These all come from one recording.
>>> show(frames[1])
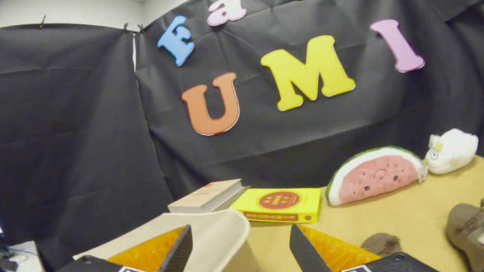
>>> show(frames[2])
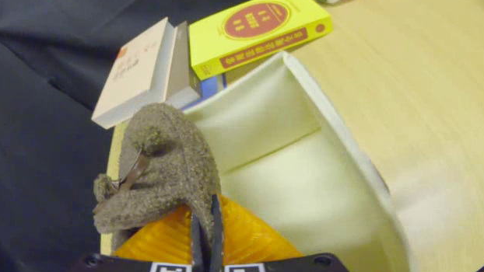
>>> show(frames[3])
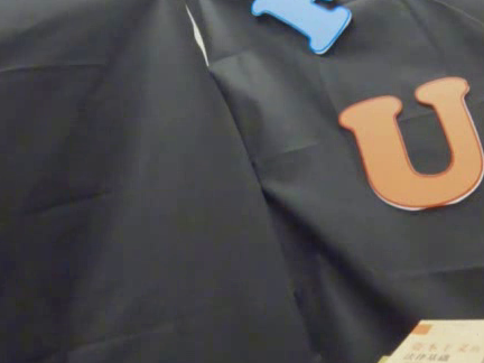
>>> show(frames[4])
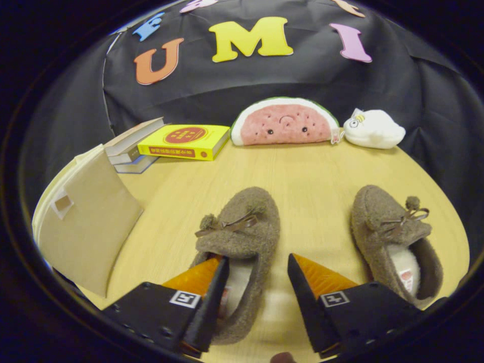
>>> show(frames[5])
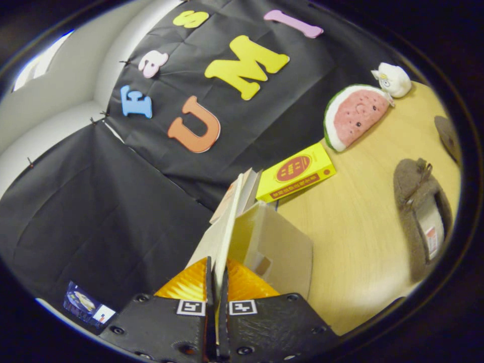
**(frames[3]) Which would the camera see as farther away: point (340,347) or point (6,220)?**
point (340,347)

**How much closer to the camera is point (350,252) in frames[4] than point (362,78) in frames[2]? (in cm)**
17.6

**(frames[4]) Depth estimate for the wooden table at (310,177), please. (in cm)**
30.1

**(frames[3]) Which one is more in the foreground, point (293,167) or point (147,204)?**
point (147,204)

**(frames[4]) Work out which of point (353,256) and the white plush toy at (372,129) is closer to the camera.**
point (353,256)

